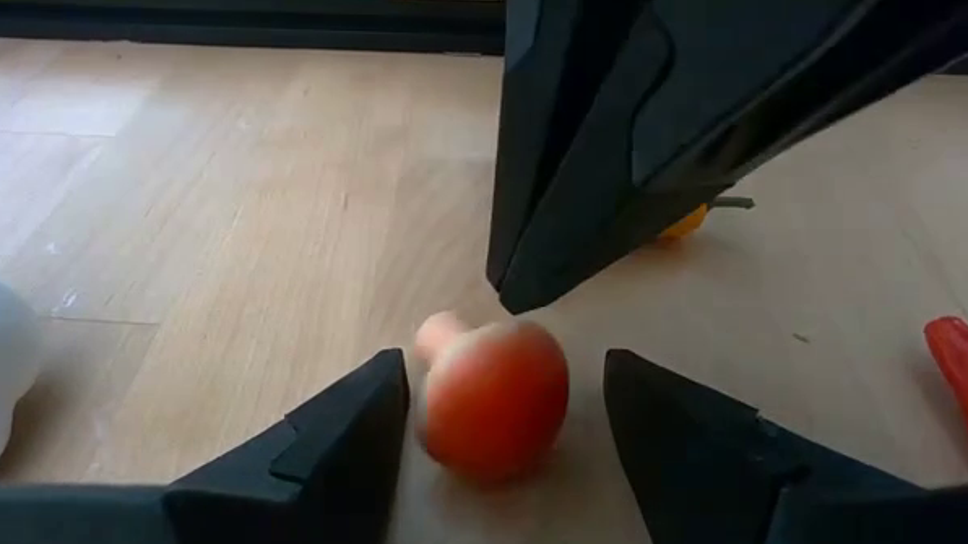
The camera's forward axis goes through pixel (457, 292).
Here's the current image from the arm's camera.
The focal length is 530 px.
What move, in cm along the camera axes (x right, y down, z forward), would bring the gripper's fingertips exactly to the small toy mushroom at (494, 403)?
(-0.4, -0.2, -2.6)
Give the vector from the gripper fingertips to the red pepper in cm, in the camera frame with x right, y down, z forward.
(9.1, -1.2, -0.2)
